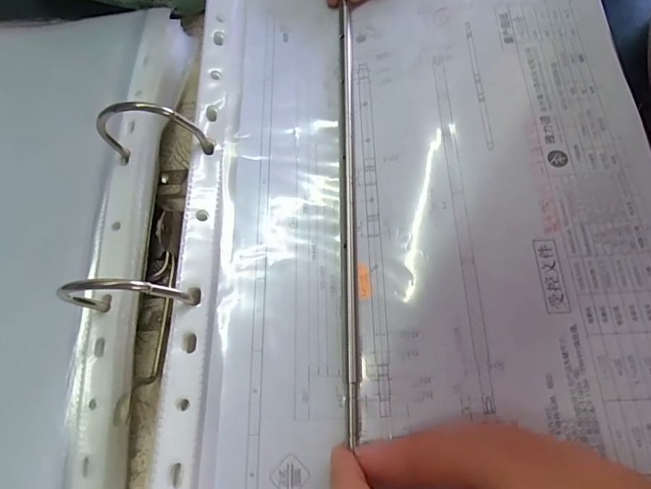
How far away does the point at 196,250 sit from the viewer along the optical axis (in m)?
0.191

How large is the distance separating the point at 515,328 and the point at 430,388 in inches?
1.83

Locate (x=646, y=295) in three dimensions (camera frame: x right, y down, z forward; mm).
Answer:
(144, 23, 174)

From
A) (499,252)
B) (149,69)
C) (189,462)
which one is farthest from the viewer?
(149,69)

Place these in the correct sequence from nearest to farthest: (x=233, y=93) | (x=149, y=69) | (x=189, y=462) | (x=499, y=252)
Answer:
(x=189, y=462) < (x=499, y=252) < (x=233, y=93) < (x=149, y=69)

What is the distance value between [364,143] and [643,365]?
163 mm

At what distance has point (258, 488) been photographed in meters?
0.166

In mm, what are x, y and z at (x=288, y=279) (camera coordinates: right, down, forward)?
(-17, 16, 194)

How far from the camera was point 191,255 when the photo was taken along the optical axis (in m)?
0.190

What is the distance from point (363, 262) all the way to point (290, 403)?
70mm

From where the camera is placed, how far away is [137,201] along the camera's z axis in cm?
21.5

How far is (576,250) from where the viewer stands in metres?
0.185

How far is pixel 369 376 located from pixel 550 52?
8.00 inches

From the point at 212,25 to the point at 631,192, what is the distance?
239 mm

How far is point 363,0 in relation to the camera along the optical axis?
0.795ft

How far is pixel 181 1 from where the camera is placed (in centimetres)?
26.8

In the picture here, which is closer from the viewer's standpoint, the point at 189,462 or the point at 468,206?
the point at 189,462

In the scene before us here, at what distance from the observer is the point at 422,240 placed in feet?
0.635

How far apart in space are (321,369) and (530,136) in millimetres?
158

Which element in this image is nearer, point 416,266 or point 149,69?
point 416,266

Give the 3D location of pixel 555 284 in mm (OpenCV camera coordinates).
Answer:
(106, 18, 181)

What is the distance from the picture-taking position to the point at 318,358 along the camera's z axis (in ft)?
0.602

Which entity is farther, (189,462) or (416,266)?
(416,266)
